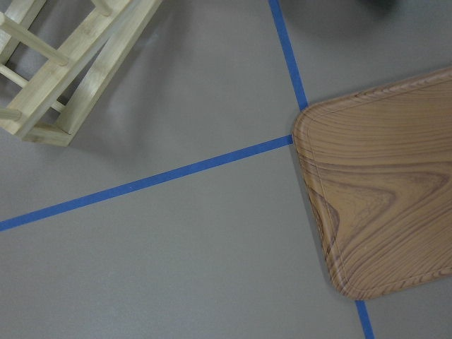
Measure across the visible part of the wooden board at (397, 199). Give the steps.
Physical size ≈ 21.2 cm
Edges: (369, 90), (420, 283)
Size in pixels = √((420 − 369)² + (283 − 90)²) = 200 px
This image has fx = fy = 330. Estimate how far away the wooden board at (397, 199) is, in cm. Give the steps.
Depth = focal length × physical size ÷ size in pixels = 330 × 21.2 ÷ 200 = 35.0 cm
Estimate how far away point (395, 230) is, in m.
0.347
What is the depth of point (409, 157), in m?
0.345
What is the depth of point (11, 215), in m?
0.354
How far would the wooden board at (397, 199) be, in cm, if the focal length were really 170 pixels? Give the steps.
Depth = focal length × physical size ÷ size in pixels = 170 × 21.2 ÷ 200 = 18.0 cm
